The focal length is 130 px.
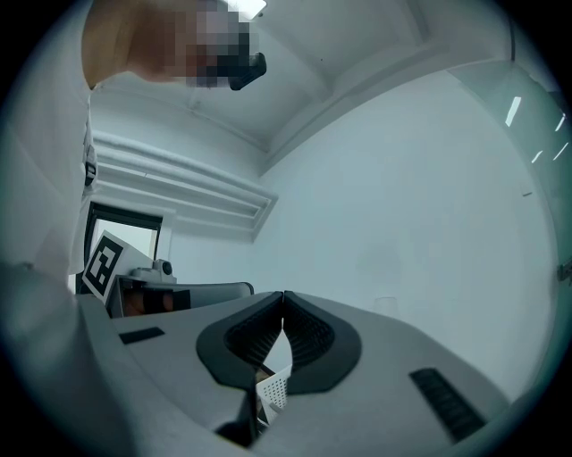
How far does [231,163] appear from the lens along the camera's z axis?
1.644 metres

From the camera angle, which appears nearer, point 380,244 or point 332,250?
point 380,244

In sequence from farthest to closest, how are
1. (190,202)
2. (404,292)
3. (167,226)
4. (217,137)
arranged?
1. (217,137)
2. (190,202)
3. (167,226)
4. (404,292)

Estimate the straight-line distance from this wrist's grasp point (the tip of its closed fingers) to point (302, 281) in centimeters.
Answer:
100.4

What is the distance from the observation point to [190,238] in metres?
1.175

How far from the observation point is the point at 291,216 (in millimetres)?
1240

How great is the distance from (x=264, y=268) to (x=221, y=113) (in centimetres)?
223.8

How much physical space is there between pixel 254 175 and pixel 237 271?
131.1 cm

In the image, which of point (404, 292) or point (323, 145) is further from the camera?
point (323, 145)

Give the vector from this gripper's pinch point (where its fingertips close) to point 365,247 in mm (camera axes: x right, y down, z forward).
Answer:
(473, 75, 636)

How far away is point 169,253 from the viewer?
1004mm

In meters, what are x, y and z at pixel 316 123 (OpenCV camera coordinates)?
(0.355, -1.239, 1.385)

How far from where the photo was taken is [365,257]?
73.3 cm

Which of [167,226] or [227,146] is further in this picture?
[227,146]

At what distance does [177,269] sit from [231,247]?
0.592 m

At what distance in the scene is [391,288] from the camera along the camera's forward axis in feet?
1.937

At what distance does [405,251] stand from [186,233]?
1.714 meters

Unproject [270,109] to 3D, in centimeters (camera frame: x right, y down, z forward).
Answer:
(-24.6, -170.4, 160.2)

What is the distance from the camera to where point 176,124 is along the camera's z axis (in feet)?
3.910

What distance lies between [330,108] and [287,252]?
1.711 metres

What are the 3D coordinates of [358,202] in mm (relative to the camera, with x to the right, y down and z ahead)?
(462, -157, 811)

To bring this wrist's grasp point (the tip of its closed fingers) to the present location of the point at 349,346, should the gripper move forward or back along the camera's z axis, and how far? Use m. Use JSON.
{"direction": "back", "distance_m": 0.063}

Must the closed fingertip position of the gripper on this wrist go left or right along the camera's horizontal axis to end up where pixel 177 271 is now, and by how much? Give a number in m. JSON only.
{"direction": "left", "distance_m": 1.007}

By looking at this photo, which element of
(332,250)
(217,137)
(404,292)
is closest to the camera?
(404,292)

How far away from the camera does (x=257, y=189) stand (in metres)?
1.286

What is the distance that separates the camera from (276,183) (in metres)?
1.501

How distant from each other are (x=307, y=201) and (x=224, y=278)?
1.139 meters
